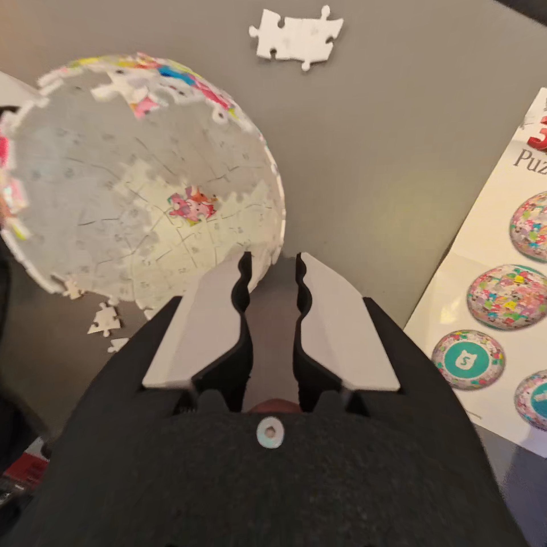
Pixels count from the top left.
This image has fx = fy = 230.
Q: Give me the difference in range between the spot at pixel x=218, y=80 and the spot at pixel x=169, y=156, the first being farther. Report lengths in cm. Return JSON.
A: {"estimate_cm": 7.1}
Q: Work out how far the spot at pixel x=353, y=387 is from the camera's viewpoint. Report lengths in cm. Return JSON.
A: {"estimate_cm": 6.2}
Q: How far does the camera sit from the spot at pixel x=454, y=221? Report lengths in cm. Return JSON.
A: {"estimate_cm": 15.6}
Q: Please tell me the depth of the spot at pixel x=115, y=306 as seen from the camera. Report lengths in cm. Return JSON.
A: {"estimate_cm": 23.7}
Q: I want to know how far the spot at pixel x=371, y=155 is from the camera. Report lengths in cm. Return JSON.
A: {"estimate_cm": 16.3}
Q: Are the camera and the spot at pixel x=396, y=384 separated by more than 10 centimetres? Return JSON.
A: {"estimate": false}
